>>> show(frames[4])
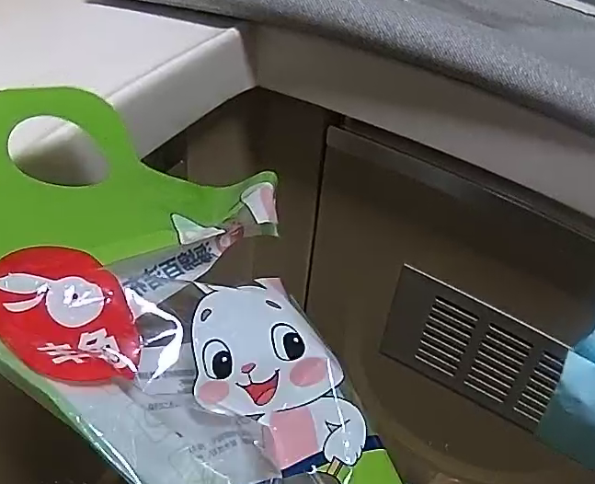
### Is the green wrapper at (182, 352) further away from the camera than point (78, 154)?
No

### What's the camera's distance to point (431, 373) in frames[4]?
~17.8 in

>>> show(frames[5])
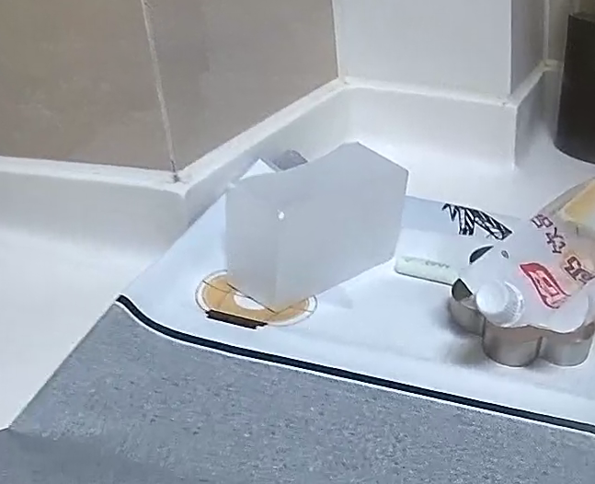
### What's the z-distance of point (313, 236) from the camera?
~14.1 in

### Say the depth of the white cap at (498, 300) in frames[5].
~11.8 in

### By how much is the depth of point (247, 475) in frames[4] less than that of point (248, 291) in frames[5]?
8.9 in

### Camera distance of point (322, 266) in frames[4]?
~17.9 in

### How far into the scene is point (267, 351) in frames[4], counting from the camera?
~6.9 in

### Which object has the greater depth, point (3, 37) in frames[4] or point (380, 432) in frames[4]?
Point (380, 432) in frames[4]

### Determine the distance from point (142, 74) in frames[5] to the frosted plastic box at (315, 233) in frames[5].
~5.6 in

